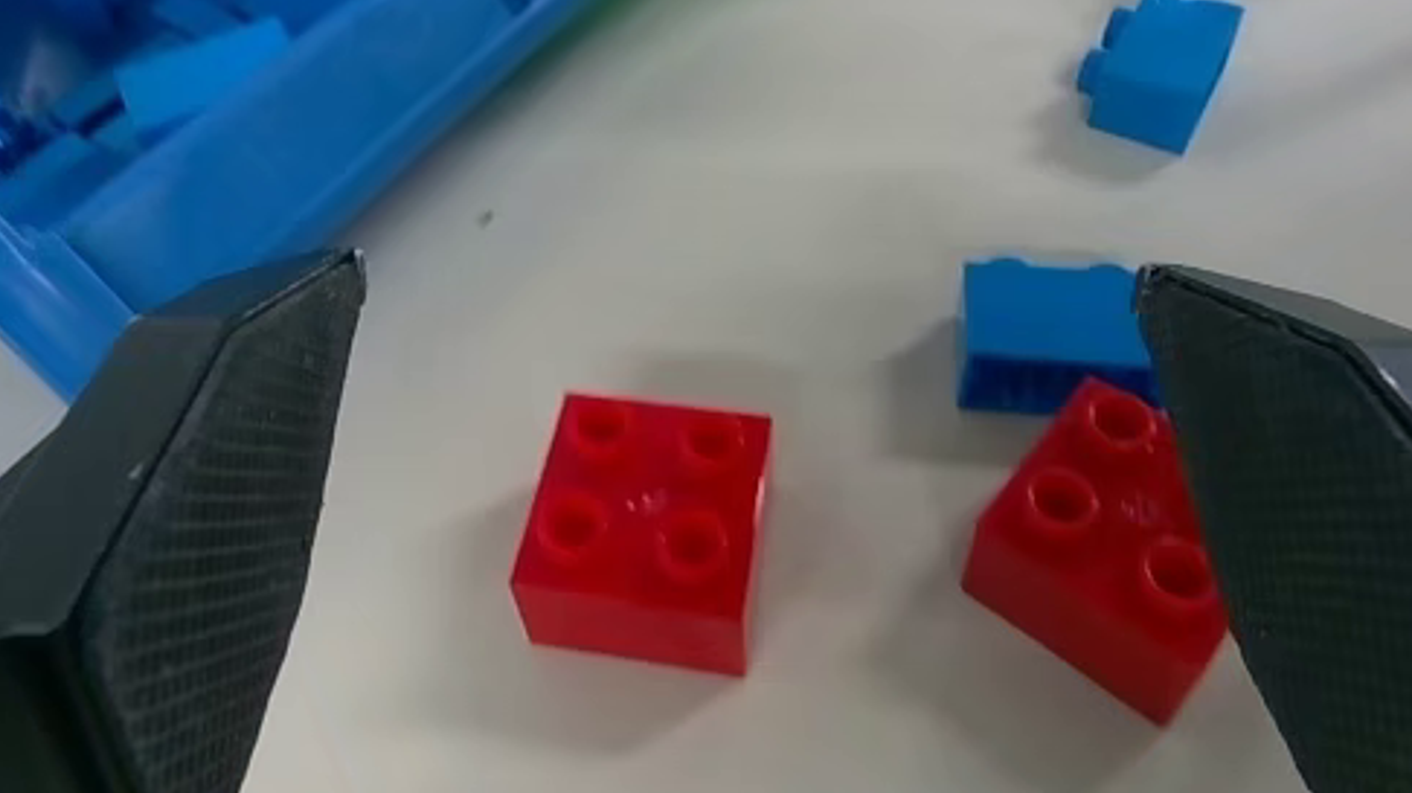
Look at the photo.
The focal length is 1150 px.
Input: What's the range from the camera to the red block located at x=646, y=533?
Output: 15.4 centimetres.
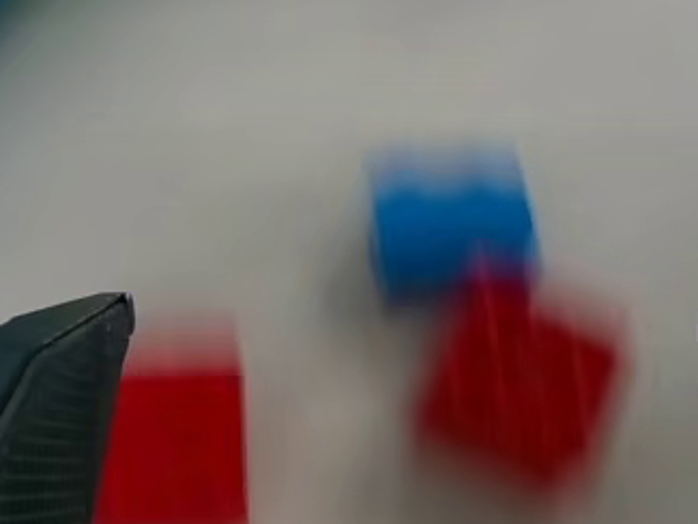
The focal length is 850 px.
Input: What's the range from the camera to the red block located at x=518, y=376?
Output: 15.1 centimetres.
